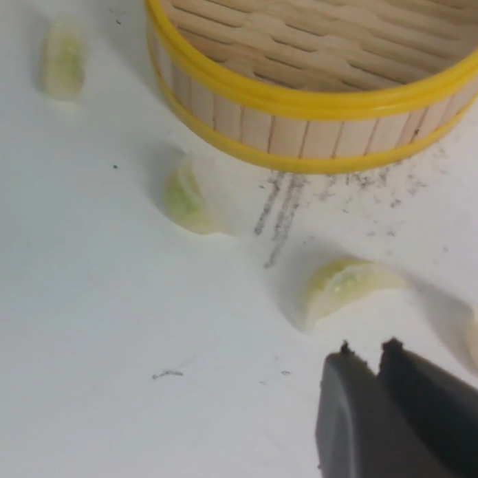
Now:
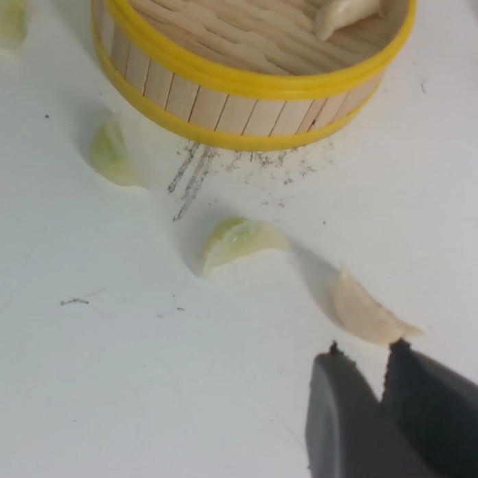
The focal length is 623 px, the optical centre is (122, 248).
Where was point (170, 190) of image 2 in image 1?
[257, 231]
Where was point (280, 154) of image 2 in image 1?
[381, 171]
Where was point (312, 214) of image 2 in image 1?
[429, 238]
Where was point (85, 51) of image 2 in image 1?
[147, 88]
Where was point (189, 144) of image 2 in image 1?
[273, 175]
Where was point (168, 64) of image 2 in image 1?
[235, 98]
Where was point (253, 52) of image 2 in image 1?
[334, 62]
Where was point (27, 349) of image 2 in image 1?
[120, 434]
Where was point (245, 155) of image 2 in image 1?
[340, 178]
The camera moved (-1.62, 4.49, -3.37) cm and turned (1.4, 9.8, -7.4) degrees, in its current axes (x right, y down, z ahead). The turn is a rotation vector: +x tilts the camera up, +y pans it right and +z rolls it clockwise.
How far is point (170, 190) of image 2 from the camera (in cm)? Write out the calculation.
In image 1: (257, 231)
Lens distortion: small
Without the rotation = (257, 231) rotated by (-1.4, -9.8, 7.4) degrees = (149, 257)
Disparity in y = 257 - 190 = 67 px
Pixels from centre = 257 - 248 = 9 px
Depth = (focal length * move down - pixels from centre * move ahead) / disparity = (623 * 4.49 - 9 * (-3.37)) / 67 = (2797.27 - (-30.33)) / 67 = 2827.6 / 67 = 42.2 cm
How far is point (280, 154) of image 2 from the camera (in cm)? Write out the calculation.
In image 1: (381, 171)
Lens distortion: small
Without the rotation = (381, 171) rotated by (-1.4, -9.8, 7.4) degrees = (269, 216)
Disparity in y = 216 - 154 = 62 px
Pixels from centre = 216 - 248 = -32 px
Depth = (focal length * move down - pixels from centre * move ahead) / disparity = (623 * 4.49 - (-32) * (-3.37)) / 62 = (2797.27 - 107.84) / 62 = 2689.43 / 62 = 43.4 cm
